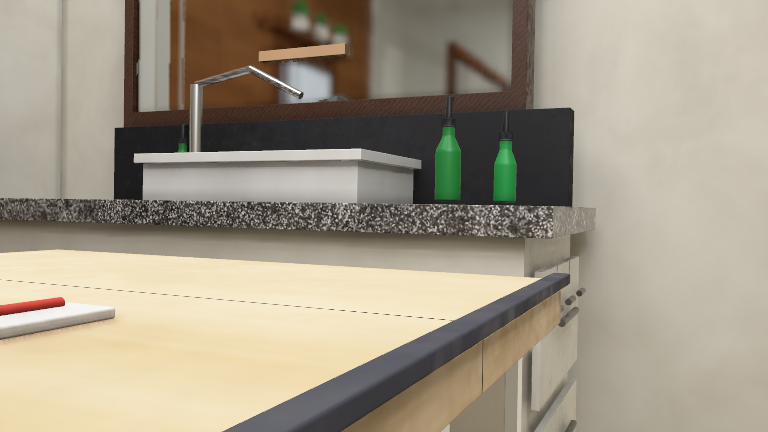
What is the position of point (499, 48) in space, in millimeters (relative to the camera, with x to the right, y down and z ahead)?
(386, -560, 2218)

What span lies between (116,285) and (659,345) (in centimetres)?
192.0

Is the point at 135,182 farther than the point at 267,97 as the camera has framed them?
Yes

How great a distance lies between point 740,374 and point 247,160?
1637 millimetres

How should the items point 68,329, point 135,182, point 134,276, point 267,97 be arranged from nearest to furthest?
point 68,329 < point 134,276 < point 267,97 < point 135,182

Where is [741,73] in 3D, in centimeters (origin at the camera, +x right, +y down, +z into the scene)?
(109.5, -43.7, 203.1)

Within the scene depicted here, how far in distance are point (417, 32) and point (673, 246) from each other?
111.9 centimetres

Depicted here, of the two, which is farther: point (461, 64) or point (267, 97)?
point (267, 97)

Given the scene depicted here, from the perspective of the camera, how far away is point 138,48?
2.869 metres

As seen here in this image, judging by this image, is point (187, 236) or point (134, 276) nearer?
point (134, 276)

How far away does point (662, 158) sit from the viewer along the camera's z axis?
6.970 feet

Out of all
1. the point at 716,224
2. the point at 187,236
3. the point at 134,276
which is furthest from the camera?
the point at 716,224

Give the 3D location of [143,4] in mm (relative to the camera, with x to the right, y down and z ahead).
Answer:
(-1036, -911, 2855)

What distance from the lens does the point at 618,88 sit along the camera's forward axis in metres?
2.178

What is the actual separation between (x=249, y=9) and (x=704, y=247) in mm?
1874

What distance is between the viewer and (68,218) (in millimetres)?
2016

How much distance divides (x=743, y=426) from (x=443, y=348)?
208.1 centimetres

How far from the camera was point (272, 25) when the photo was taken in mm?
2586

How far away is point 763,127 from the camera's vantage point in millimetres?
2008

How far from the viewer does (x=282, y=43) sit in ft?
8.425

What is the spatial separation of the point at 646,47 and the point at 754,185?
21.47 inches

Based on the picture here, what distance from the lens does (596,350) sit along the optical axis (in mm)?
2212

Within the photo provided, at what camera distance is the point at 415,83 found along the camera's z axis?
7.685 ft
